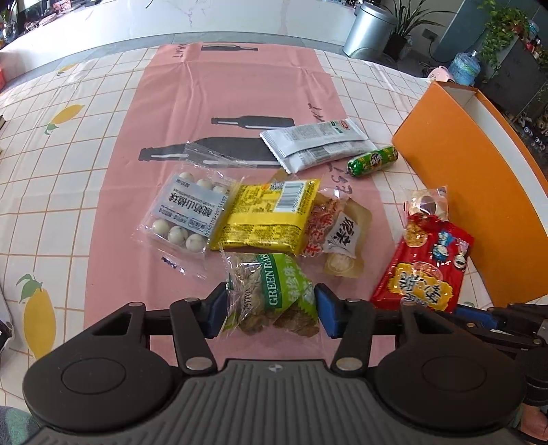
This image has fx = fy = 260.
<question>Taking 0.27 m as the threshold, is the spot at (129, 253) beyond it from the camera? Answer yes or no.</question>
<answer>No.</answer>
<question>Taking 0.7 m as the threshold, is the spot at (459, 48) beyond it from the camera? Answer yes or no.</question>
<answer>Yes.</answer>
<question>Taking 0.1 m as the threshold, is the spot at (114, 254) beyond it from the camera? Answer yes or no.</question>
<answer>Yes.</answer>
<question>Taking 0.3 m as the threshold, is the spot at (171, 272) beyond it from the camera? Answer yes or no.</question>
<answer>No.</answer>
